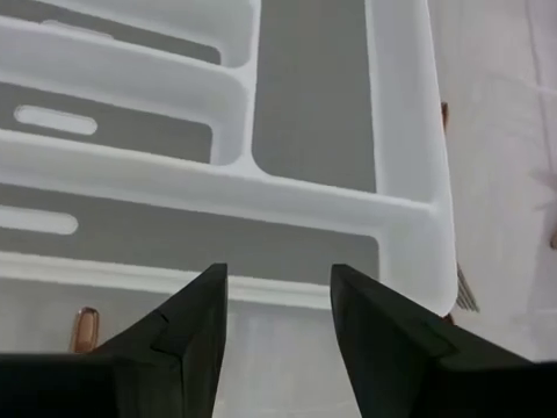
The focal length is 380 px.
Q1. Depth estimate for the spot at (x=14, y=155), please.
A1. 16.6 cm

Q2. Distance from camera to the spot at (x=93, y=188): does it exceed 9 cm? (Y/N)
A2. Y

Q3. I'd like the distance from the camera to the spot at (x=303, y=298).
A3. 22.2 cm

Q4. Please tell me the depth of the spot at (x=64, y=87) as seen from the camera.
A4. 20.4 cm

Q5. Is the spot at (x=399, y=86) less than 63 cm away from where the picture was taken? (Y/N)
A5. Y

